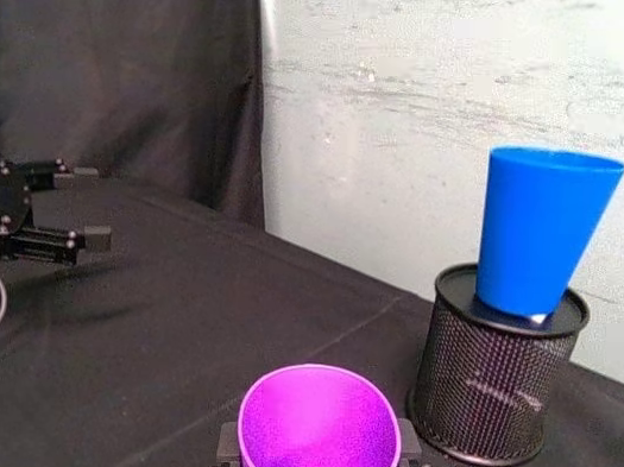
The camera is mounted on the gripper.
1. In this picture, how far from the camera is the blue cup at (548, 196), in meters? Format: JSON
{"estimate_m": 0.219}
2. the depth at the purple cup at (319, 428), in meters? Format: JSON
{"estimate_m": 0.173}
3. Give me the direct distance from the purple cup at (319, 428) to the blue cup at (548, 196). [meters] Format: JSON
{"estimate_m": 0.154}
